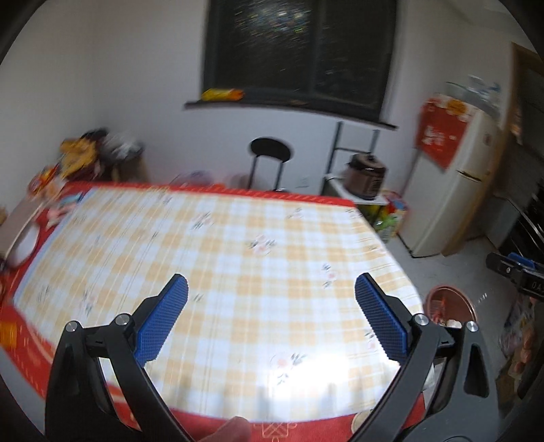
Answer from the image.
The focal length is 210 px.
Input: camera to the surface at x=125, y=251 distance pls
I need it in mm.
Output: 435 mm.
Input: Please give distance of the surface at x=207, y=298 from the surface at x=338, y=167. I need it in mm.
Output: 1478 mm.
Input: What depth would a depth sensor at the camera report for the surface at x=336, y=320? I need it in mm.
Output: 368 mm.
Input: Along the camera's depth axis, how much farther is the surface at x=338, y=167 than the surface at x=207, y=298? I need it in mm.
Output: 1199 mm.
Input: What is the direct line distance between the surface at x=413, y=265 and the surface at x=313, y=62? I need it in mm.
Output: 1792 mm.
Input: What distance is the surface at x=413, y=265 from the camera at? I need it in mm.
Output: 1474 mm.
